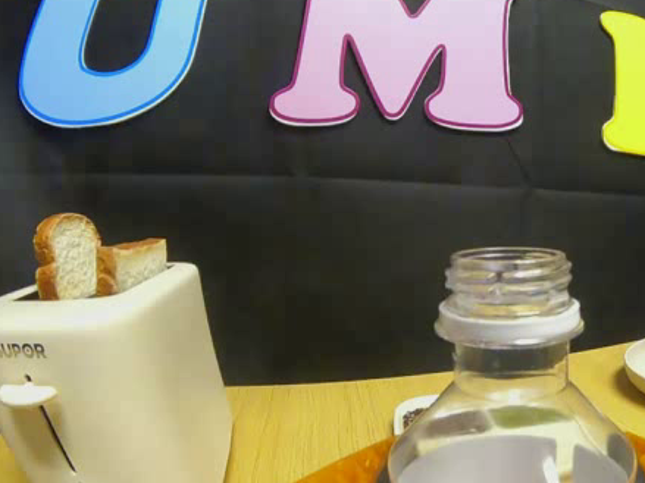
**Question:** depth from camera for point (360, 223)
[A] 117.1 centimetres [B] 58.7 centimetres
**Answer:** [B] 58.7 centimetres

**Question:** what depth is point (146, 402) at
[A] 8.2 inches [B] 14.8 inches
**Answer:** [A] 8.2 inches

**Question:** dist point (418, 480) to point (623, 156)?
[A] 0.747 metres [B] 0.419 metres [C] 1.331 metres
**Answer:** [A] 0.747 metres

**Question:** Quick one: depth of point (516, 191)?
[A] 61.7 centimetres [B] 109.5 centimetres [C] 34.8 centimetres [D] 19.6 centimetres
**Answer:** [A] 61.7 centimetres

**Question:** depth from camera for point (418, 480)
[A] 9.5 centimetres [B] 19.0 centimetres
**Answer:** [A] 9.5 centimetres

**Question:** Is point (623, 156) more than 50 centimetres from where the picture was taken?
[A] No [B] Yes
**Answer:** [B] Yes

